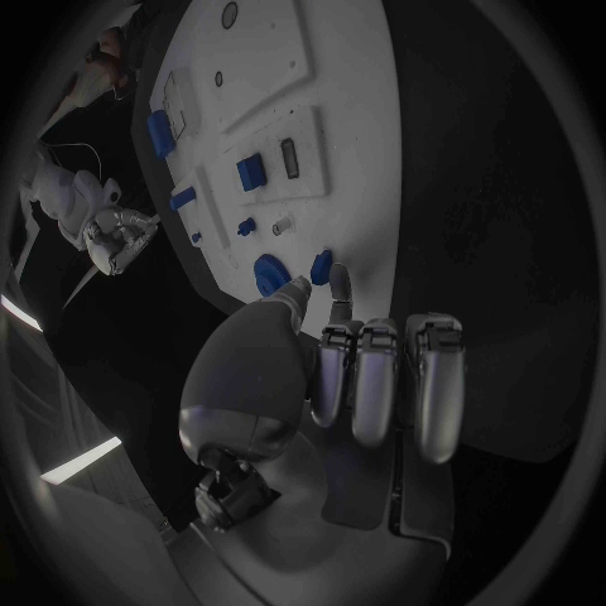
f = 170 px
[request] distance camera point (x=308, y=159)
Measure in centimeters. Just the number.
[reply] 10.4
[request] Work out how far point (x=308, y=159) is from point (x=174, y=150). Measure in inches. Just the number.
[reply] 10.8
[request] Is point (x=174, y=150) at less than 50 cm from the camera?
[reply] Yes.
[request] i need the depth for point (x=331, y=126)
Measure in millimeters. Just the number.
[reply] 89
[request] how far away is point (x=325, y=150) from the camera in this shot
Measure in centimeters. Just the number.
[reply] 10.0
